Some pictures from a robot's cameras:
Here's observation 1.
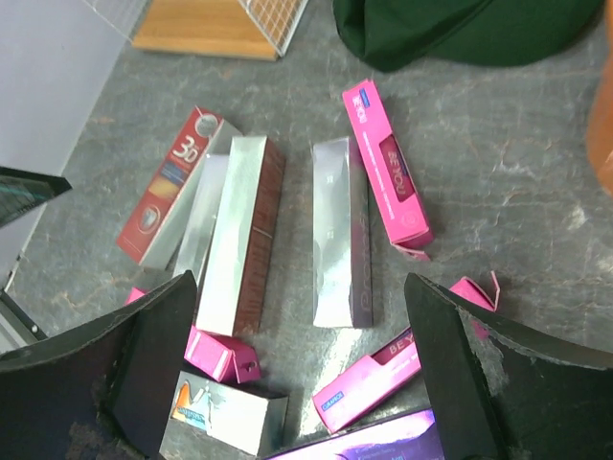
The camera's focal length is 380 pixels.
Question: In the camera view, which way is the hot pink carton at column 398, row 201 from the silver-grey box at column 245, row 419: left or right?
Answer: right

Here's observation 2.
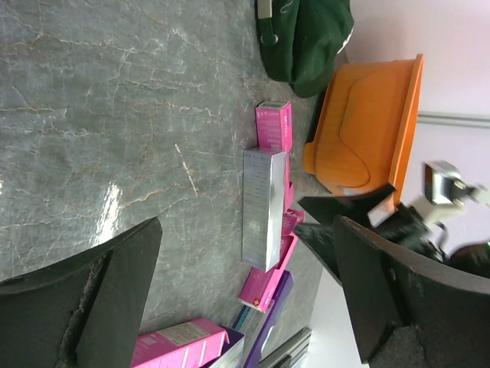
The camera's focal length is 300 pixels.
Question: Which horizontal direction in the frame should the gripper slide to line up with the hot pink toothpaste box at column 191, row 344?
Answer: left

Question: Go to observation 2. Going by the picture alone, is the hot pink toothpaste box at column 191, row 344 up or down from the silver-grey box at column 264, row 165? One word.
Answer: down

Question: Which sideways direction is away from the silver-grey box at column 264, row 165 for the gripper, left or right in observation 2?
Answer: left

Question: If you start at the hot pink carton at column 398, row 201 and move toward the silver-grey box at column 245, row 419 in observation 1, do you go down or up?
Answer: down

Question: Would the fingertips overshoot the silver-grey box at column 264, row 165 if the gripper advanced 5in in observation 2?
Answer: nope

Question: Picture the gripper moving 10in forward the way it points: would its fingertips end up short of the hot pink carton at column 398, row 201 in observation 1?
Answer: nope

